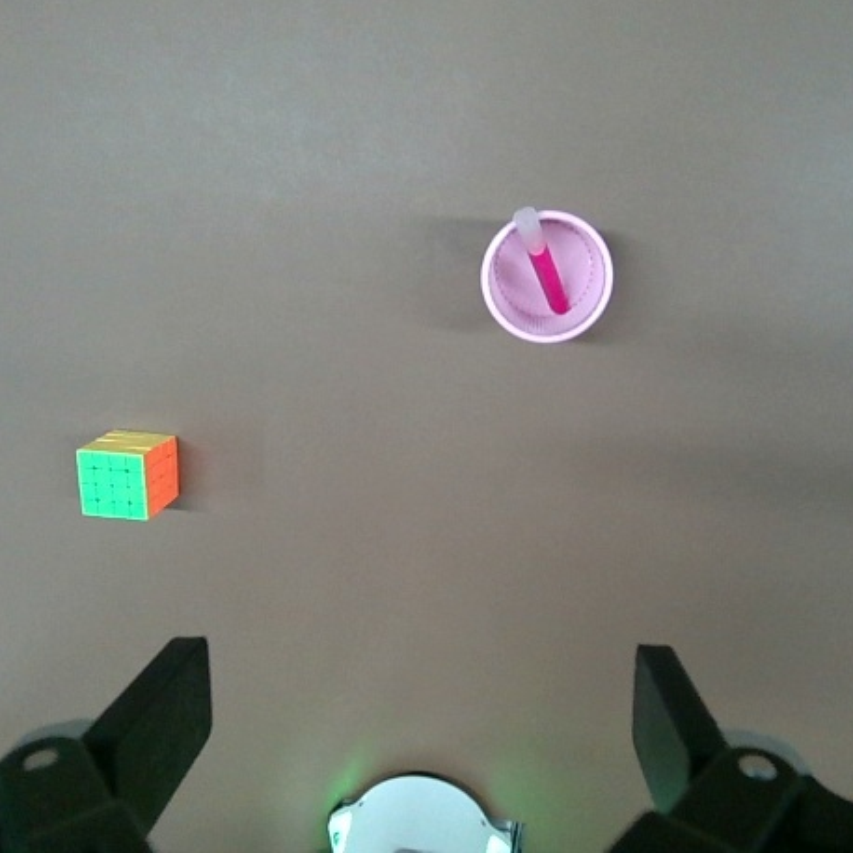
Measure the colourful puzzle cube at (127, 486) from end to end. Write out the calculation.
Physical size: about 7.9 cm
Edge pixels: (127, 431), (127, 518)
Size in the image = 518 - 431 = 87 px
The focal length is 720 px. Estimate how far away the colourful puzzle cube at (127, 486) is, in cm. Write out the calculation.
Distance = focal length * physical size / size in the image = 720 * 7.9 / 87 = 65.4 cm
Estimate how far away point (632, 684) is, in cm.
67.9
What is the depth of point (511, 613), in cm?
67.0
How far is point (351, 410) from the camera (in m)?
0.633
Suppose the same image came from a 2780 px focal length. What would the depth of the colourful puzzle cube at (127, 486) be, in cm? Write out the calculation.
Distance = focal length * physical size / size in the image = 2780 * 7.9 / 87 = 252.4 cm
